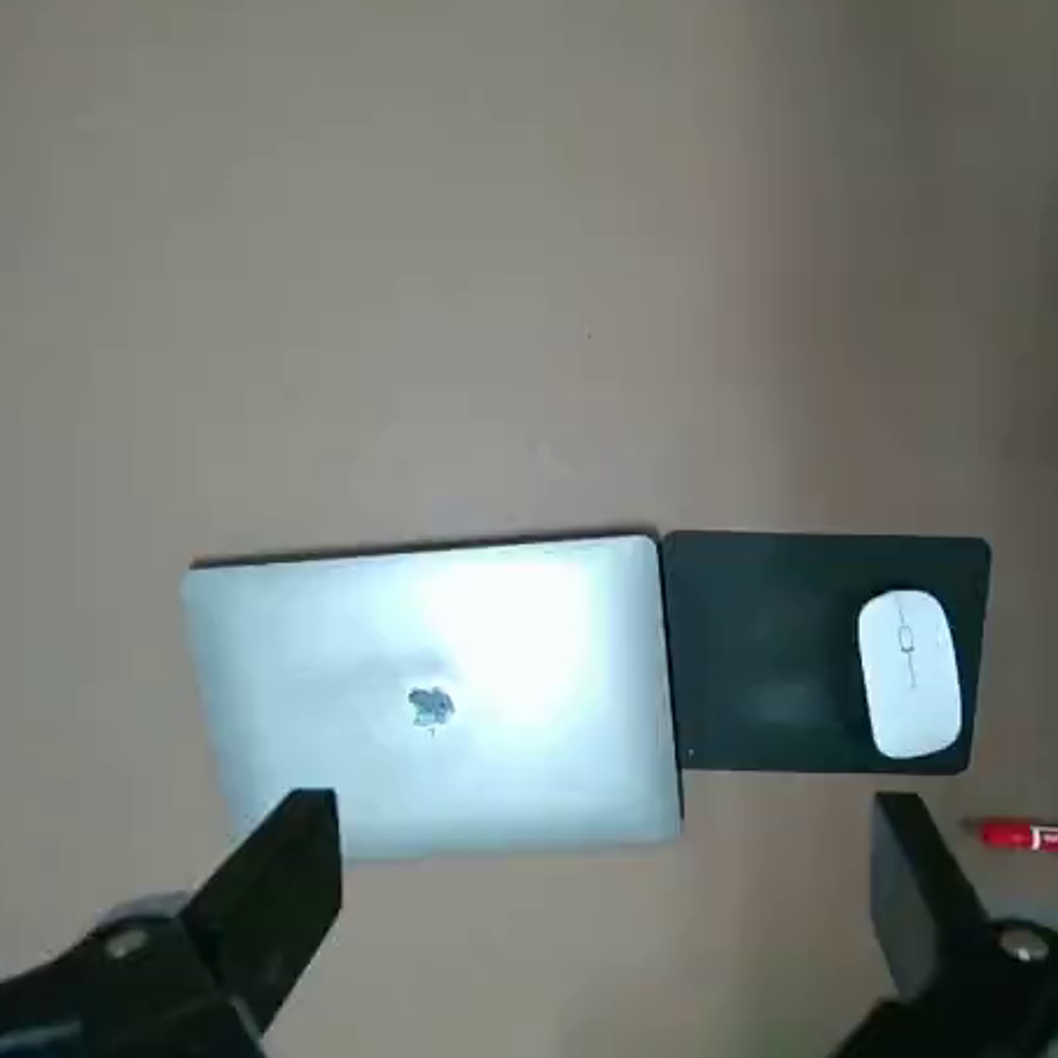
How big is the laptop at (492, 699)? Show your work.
Real size ~ 30.6 cm
Edge pixels: (208, 719), (667, 687)
Size in the image = sqrt((667 - 208)**2 + (719 - 687)**2) = 460 px
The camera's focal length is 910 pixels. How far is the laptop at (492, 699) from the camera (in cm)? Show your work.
Distance from the camera = focal length * real size / size in the image = 910 * 30.6 / 460 = 60.5 cm
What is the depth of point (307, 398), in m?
0.558
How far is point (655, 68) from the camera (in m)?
0.515
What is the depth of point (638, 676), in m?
0.585
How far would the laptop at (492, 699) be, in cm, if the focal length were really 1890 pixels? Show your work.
Distance from the camera = focal length * real size / size in the image = 1890 * 30.6 / 460 = 125.7 cm
